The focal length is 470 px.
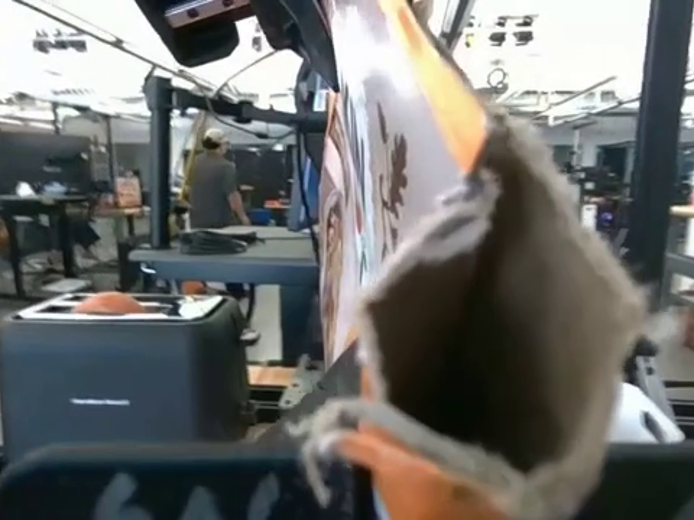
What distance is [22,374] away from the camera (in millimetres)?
465

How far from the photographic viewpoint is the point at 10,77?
4376mm

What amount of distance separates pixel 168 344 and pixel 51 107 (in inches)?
197.62

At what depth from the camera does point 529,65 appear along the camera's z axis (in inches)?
153.76

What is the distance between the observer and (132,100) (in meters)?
4.431

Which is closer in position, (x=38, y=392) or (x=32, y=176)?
(x=38, y=392)

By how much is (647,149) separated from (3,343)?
70.3 centimetres

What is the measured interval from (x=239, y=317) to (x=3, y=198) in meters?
4.771

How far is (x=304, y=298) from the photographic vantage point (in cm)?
97.9

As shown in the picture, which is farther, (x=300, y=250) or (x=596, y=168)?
(x=596, y=168)

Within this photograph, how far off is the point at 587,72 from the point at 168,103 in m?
3.916

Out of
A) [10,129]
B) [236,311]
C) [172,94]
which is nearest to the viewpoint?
[236,311]

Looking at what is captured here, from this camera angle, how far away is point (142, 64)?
436.9 centimetres

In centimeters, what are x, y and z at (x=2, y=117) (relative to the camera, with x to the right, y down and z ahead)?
(-330.2, -136.5, 447.6)

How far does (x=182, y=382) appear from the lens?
0.466 metres

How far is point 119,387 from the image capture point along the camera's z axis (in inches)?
18.31

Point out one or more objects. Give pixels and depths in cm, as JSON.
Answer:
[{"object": "black toaster", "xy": [116, 376], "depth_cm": 46.4}, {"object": "brown bun", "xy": [109, 304], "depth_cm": 50.1}]

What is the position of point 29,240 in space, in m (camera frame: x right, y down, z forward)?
(-3.037, -0.187, 4.468)
